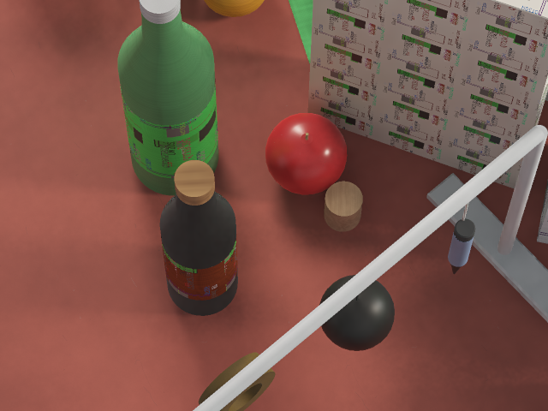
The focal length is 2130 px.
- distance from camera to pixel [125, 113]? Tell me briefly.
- Depth: 1.73 m.
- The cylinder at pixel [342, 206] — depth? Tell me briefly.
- 1.79 m or so.
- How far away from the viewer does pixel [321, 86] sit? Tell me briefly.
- 1.79 m from the camera.
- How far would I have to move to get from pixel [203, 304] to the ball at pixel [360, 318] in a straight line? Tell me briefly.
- My estimate is 0.24 m.
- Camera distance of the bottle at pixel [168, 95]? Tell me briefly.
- About 1.65 m.
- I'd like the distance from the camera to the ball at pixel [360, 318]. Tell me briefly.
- It's 1.56 m away.
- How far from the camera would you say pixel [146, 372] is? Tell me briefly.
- It's about 1.77 m away.
